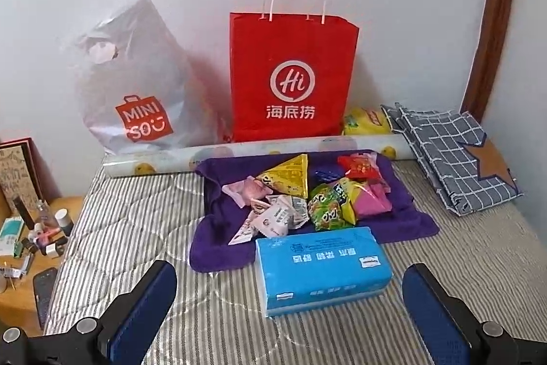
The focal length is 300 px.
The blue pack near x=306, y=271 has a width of 9 cm.
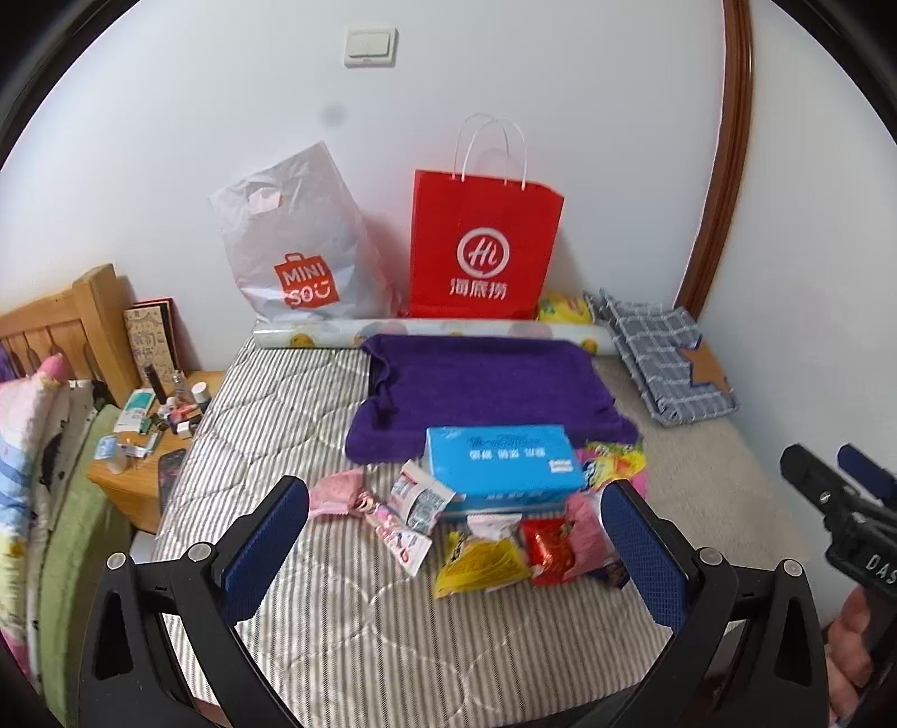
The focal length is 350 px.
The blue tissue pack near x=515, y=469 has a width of 9 cm.
